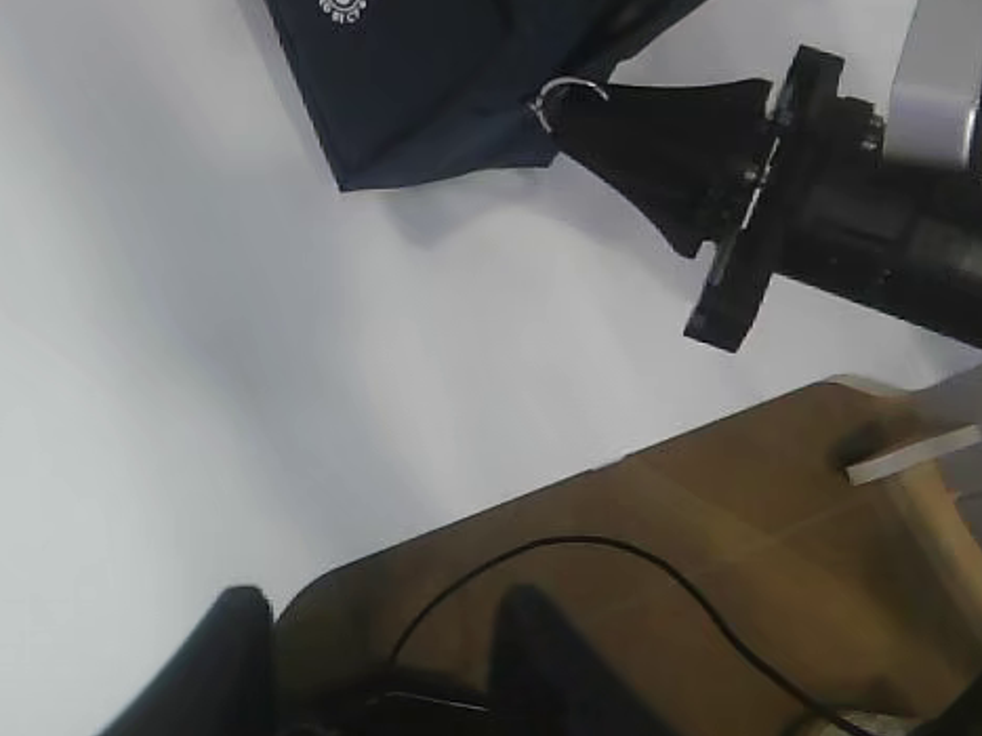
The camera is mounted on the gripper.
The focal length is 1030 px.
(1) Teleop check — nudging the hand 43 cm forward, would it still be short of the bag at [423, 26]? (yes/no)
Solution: no
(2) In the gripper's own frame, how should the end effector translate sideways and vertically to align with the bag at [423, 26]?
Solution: 1.8 cm to the right / 5.9 cm up
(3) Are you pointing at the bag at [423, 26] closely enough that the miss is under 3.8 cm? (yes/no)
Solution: no
